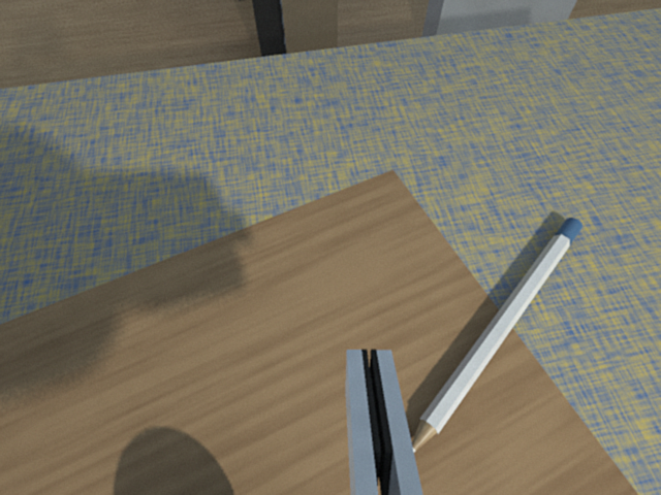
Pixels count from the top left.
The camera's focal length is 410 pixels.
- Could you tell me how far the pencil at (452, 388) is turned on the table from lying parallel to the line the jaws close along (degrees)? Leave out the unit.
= 48
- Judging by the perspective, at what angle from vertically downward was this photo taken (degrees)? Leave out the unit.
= 31
